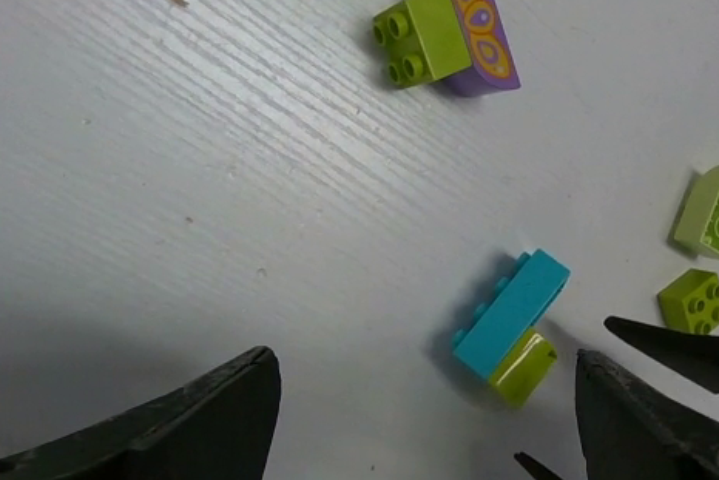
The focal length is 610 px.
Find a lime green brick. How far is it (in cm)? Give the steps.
Pixel: (421, 37)
Endpoints: (388, 51), (458, 25)
Size in pixels = √((458 − 388)² + (51 − 25)²) = 75 px
True size ≈ 3.1 cm
Depth = focal length × true size ÷ size in pixels = 610 × 3.1 ÷ 75 = 25.2 cm
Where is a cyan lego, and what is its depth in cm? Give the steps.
Pixel: (525, 295)
Endpoints: (466, 363), (552, 259)
Size in pixels = √((552 − 466)² + (363 − 259)²) = 135 px
True size ≈ 6.2 cm
Depth = focal length × true size ÷ size in pixels = 610 × 6.2 ÷ 135 = 28.0 cm
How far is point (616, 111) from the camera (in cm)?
31.9
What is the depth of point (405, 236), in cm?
27.6
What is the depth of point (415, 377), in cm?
29.1
